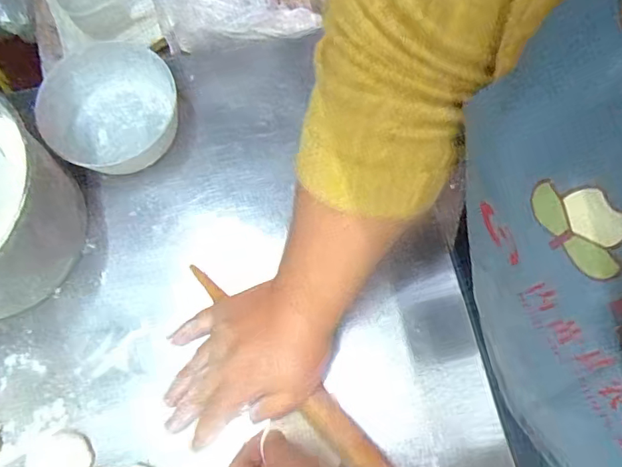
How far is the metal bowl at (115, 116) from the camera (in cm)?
46.3
